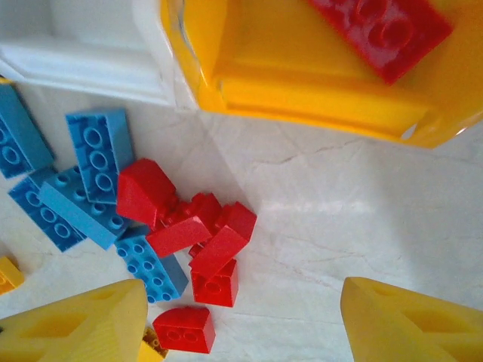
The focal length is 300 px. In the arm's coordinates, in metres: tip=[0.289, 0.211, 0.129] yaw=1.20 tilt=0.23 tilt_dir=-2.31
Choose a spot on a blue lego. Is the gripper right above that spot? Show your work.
Blue lego: at (99, 132)
Going straight down, the gripper lands at: (278, 171)
Gap right in the picture ≈ -0.112 m
Gap up in the picture ≈ 0.028 m
Picture right, in the arm's axes = (cos(yaw), sin(yaw)) = (cos(1.20), sin(1.20)) = (0.362, 0.932)
Picture up, in the arm's axes = (-sin(yaw), cos(yaw)) = (-0.932, 0.362)
Move = gap right * picture right + gap up * picture up = -0.112 * (0.362, 0.932) + 0.028 * (-0.932, 0.362) = (-0.067, -0.094) m
Target = tip + move = (0.289, 0.211) + (-0.067, -0.094) = (0.222, 0.117) m
Distance to move = sqrt((-0.067)^2 + (-0.094)^2) = 0.115 m
Lined up (within 0.02 m)? 0.115 >= 0.02, so no
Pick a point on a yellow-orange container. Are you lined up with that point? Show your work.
Yellow-orange container: at (257, 58)
Going straight down, the gripper lands at: (278, 171)
Gap right in the picture ≈ -0.013 m
Gap up in the picture ≈ 0.070 m
Picture right, in the arm's axes = (cos(yaw), sin(yaw)) = (cos(1.20), sin(1.20)) = (0.362, 0.932)
Picture up, in the arm's axes = (-sin(yaw), cos(yaw)) = (-0.932, 0.362)
Move = gap right * picture right + gap up * picture up = -0.013 * (0.362, 0.932) + 0.070 * (-0.932, 0.362) = (-0.070, 0.013) m
Target = tip + move = (0.289, 0.211) + (-0.070, 0.013) = (0.219, 0.224) m
Distance to move = sqrt((-0.070)^2 + 0.013^2) = 0.071 m
Lined up (within 0.02 m)? 0.071 >= 0.02, so no
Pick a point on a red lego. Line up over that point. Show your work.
Red lego: at (393, 33)
Going straight down, the gripper lands at: (278, 171)
Gap right in the picture ≈ 0.052 m
Gap up in the picture ≈ 0.079 m
Picture right, in the arm's axes = (cos(yaw), sin(yaw)) = (cos(1.20), sin(1.20)) = (0.362, 0.932)
Picture up, in the arm's axes = (-sin(yaw), cos(yaw)) = (-0.932, 0.362)
Move = gap right * picture right + gap up * picture up = 0.052 * (0.362, 0.932) + 0.079 * (-0.932, 0.362) = (-0.055, 0.077) m
Target = tip + move = (0.289, 0.211) + (-0.055, 0.077) = (0.234, 0.288) m
Distance to move = sqrt((-0.055)^2 + 0.077^2) = 0.095 m
Already lined up (within 0.02 m)? 0.095 >= 0.02, so no
